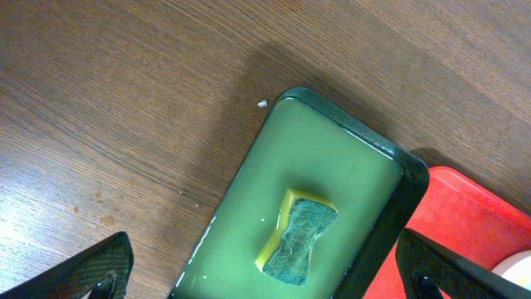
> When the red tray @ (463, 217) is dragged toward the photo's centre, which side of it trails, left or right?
right
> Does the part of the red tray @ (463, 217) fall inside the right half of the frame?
yes
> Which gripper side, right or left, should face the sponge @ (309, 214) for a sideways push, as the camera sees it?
right
